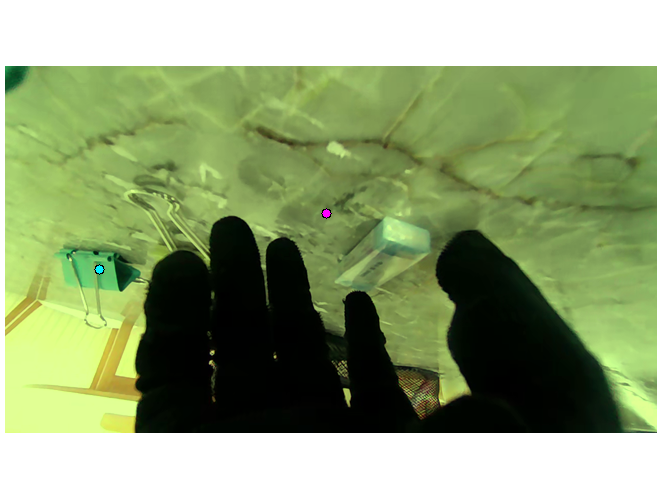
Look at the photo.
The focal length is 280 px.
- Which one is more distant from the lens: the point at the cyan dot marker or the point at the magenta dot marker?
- the point at the cyan dot marker
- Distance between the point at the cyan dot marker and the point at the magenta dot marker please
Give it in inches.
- approximately 6.9in
